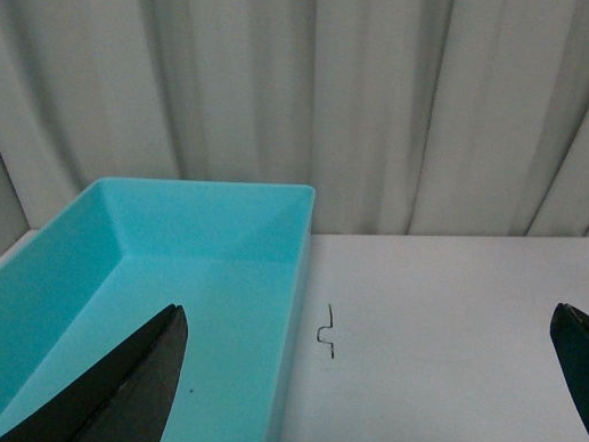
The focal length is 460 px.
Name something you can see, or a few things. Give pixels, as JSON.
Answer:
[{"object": "teal bin", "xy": [202, 218]}]

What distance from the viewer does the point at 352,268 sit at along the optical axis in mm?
528

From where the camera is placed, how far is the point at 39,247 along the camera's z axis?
43.8 cm

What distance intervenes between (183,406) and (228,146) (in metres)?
0.278

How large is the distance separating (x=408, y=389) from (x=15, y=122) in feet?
1.609

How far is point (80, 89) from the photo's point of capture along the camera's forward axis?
49.6 centimetres

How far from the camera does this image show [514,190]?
53.1cm

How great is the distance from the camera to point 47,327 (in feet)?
1.450

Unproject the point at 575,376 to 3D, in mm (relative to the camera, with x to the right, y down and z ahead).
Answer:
(57, 32, 89)

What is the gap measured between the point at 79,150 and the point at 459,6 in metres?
0.442

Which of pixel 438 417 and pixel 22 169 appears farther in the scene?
pixel 22 169

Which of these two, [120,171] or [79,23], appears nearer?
[79,23]

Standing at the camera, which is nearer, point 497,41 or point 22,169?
point 497,41

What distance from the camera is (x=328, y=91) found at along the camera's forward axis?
47.4cm

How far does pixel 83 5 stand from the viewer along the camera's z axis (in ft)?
1.449

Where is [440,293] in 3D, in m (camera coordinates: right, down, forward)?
(0.159, 0.079, 0.489)

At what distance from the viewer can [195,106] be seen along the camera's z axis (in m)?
0.511

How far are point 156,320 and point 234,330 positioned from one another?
36.9cm
